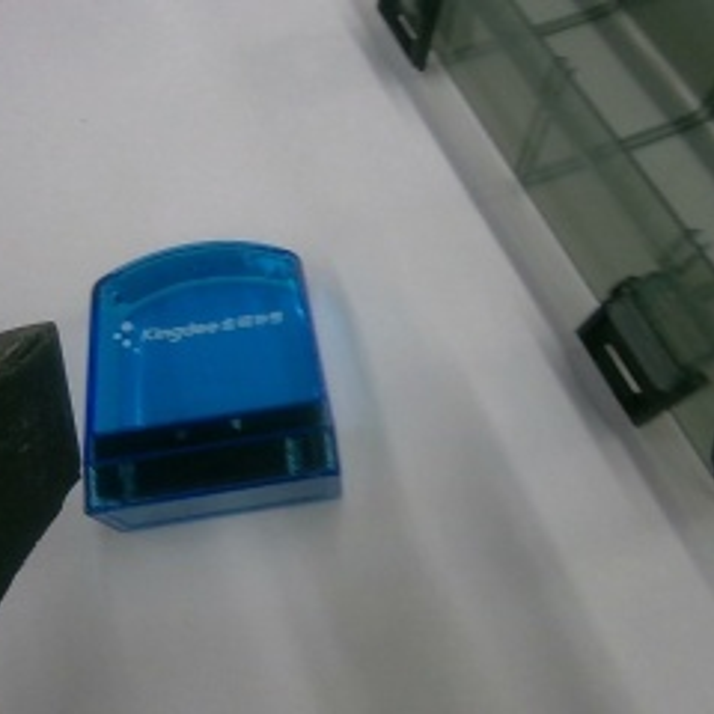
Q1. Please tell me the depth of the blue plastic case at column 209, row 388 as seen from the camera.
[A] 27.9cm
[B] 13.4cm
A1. B

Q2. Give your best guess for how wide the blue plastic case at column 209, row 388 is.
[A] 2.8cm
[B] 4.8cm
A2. B

